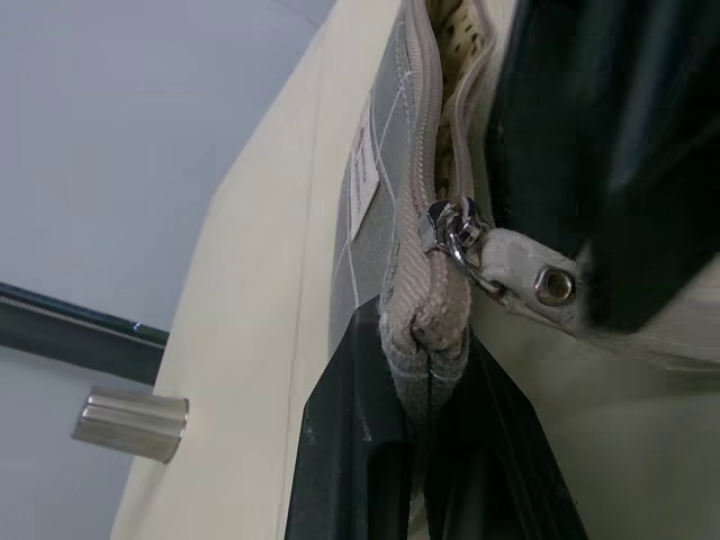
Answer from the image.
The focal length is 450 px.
Prompt: Find the depth of the surface at (330, 383). Answer in inches.
Response: 2.6 inches

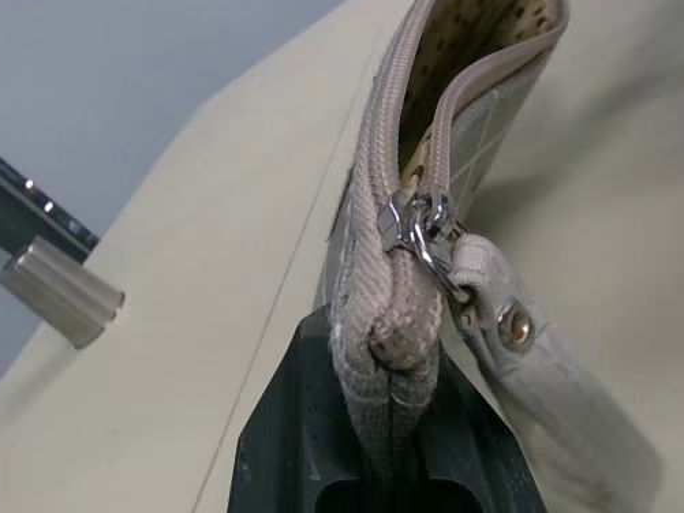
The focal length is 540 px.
Prompt: Find the depth of the surface at (73, 296). Answer in inches.
Response: 16.3 inches

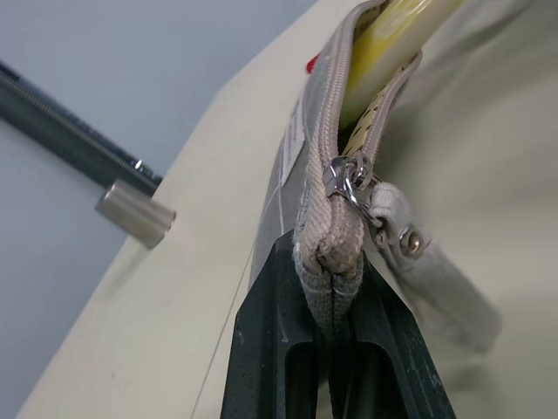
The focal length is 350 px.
Prompt: Find the depth of the surface at (533, 312). Answer in inches.
Response: 3.5 inches

